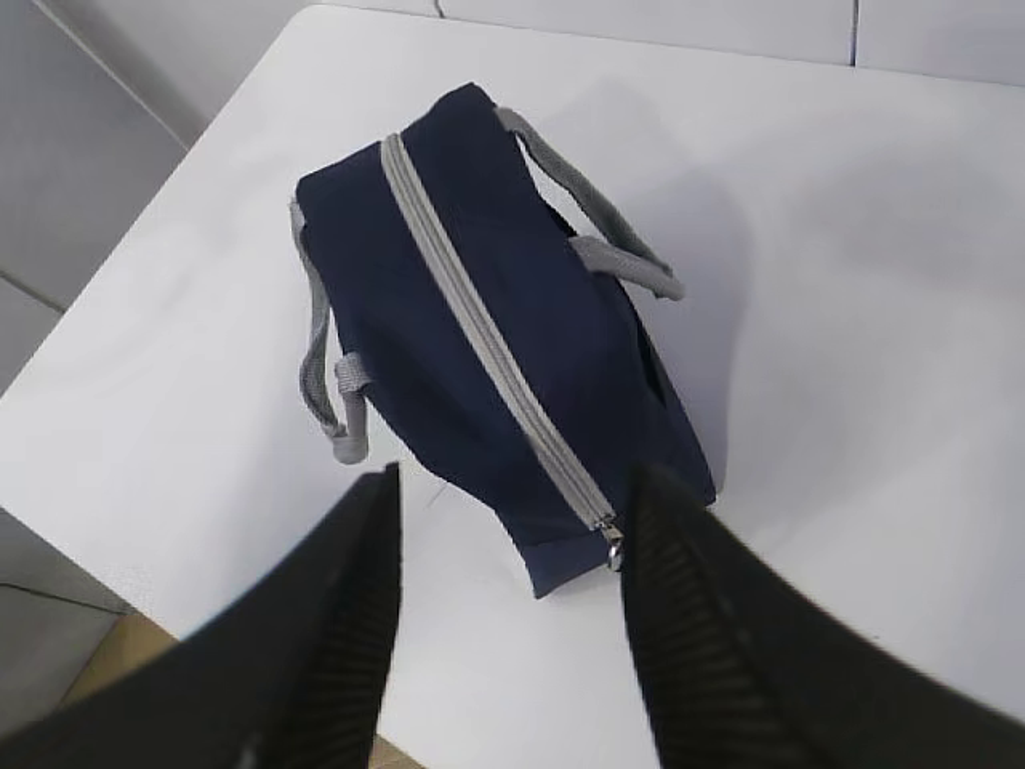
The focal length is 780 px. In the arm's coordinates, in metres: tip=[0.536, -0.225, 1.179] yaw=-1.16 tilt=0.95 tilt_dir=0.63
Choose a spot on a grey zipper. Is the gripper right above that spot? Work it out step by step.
Grey zipper: pixel (486, 350)
Spot straight below the gripper: (699, 703)
Error right in the picture ≈ -0.060 m
Error up in the picture ≈ 0.132 m
Picture right, in the arm's axes = (cos(yaw), sin(yaw)) = (cos(-1.16), sin(-1.16)) = (0.399, -0.917)
Picture up, in the arm's axes = (-sin(yaw), cos(yaw)) = (0.917, 0.399)
Move = error right × picture right + error up × picture up = -0.060 × (0.399, -0.917) + 0.132 × (0.917, 0.399) = (0.097, 0.108) m
New position = tip + move = (0.536, -0.225) + (0.097, 0.108) = (0.633, -0.117) m
Length of the move = √(0.097² + 0.108²) = 0.145 m
Lined up (within 0.02 m)? 0.145 ≥ 0.02, so no
